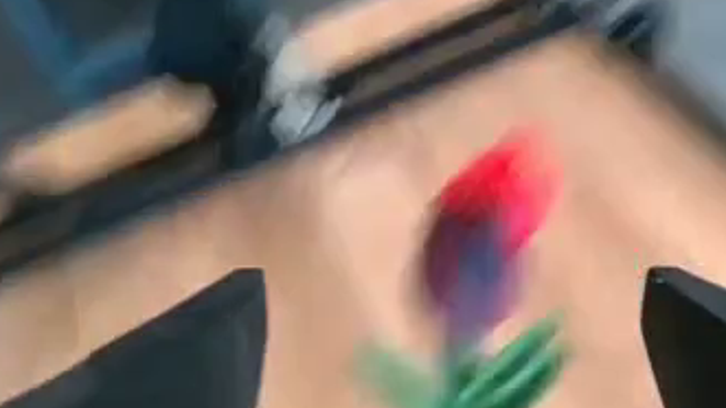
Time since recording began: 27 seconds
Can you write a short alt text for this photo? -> A blurry view from a gripper of a red and purple flower with green leaves on a tan surface.
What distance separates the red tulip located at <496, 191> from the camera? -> roughly 22.8 cm
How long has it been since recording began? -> 27 seconds
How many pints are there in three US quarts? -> There are six pints in three US quarts.
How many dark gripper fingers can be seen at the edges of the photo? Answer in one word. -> Two
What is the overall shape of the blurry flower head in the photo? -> It is roughly oval, like a closed bud.
